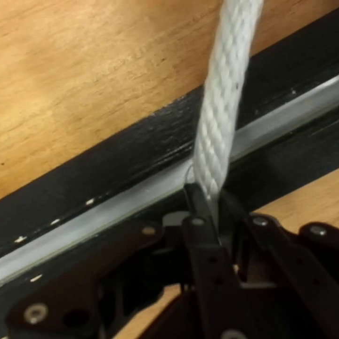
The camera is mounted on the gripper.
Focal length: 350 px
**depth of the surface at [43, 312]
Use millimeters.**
Its depth is about 82 millimeters.

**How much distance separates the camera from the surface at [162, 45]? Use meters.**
0.218 meters.

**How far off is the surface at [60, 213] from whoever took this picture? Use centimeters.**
Around 17.5 centimeters.

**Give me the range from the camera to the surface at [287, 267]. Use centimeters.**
Estimated at 9.6 centimeters.

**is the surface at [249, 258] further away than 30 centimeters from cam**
No

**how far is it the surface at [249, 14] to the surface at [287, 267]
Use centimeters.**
Straight line: 10.4 centimeters.

